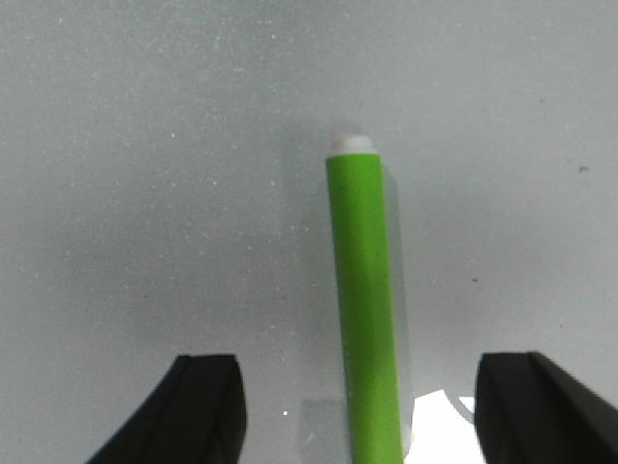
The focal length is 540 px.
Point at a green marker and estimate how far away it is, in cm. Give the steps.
Pixel: (353, 164)
Edges: (341, 331), (392, 327)
Size in the image = sqrt((392 - 341)^2 + (331 - 327)^2) = 51 px
True size: about 1.5 cm
Depth = focal length * true size / size in the image = 540 * 1.5 / 51 = 15.9 cm
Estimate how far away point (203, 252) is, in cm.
16.6
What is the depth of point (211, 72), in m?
0.16
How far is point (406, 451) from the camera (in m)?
0.17
